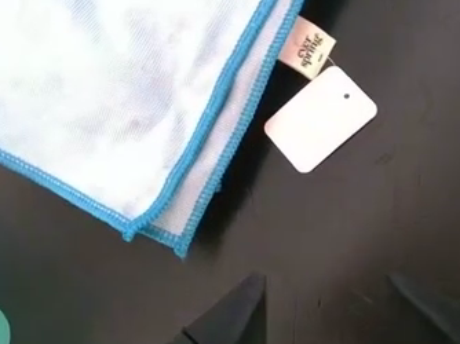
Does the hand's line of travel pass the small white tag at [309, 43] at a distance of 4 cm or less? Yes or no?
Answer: No.
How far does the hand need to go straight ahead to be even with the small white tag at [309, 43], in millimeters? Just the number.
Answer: 149
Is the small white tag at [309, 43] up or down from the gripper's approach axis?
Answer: up
